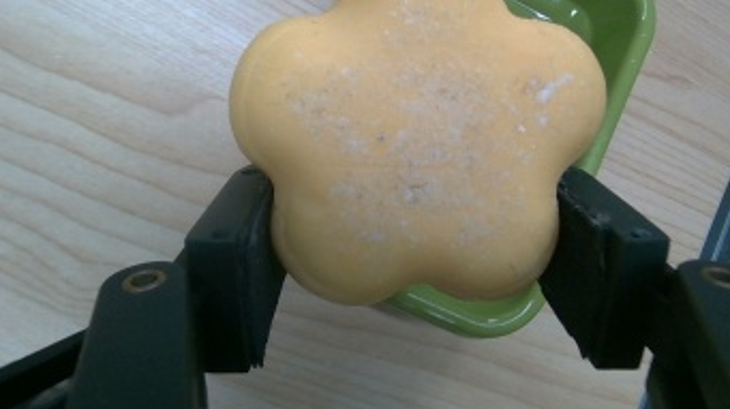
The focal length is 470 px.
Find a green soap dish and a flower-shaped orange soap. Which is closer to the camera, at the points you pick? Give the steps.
Green soap dish: at (613, 9), depth ~ 15.9 cm
Flower-shaped orange soap: at (416, 114), depth ~ 7.1 cm
Depths: 7.1 < 15.9
Closer to the camera: flower-shaped orange soap
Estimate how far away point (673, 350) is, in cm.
6.5
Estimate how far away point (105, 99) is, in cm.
15.1
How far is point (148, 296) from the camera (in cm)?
6.2
